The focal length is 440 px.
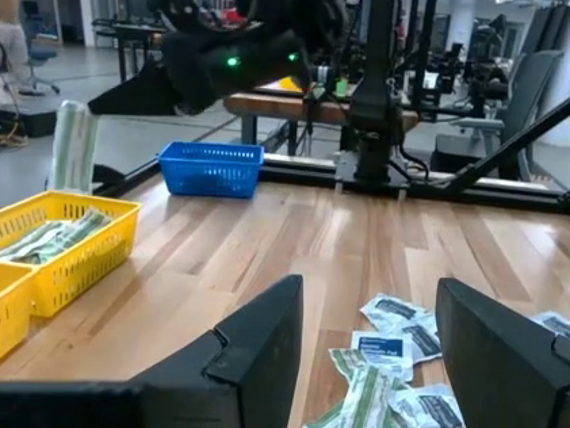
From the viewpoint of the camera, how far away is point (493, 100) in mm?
1510

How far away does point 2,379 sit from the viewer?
1.076ft

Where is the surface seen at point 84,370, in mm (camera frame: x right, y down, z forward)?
(-147, 116, 339)

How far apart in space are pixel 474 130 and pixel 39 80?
4000mm

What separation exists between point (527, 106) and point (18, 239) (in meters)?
1.726

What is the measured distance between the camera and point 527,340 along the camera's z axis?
0.067 metres

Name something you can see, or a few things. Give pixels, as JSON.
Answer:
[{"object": "strip", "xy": [72, 141]}]

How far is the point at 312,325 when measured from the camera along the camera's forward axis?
0.395 metres

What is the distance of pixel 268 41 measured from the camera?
0.428 metres

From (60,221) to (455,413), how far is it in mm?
424

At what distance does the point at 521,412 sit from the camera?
0.064 meters

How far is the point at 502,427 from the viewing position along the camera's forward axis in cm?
7.0

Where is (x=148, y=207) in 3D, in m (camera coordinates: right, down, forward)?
(-0.190, -0.008, 0.647)

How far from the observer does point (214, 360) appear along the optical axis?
2.59 inches

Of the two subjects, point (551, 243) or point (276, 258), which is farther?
point (551, 243)

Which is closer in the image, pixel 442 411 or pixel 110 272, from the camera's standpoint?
pixel 442 411

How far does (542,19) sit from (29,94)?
165.87 inches

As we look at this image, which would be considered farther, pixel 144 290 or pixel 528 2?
pixel 528 2
